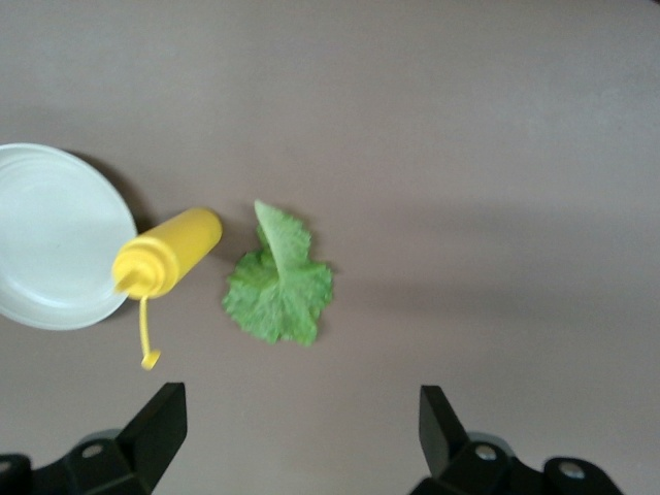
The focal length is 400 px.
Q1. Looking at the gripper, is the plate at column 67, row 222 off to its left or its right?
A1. left

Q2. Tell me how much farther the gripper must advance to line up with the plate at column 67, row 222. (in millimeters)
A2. about 273 mm

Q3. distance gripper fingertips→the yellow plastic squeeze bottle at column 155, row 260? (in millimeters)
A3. about 177 mm

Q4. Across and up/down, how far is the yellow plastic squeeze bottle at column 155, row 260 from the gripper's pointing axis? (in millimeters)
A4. left by 116 mm and up by 37 mm

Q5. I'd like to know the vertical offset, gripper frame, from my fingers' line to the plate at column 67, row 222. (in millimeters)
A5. up by 58 mm

